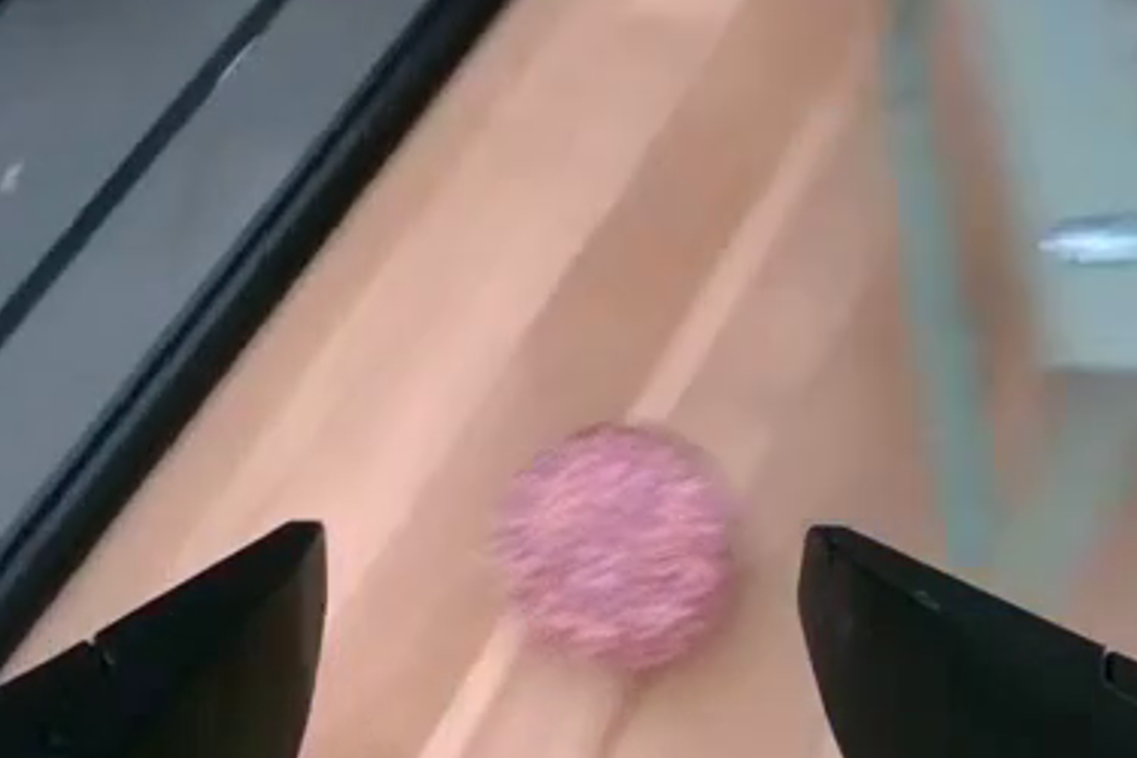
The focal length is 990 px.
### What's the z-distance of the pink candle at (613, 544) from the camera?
10 inches

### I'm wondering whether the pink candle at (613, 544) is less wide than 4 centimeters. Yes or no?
no

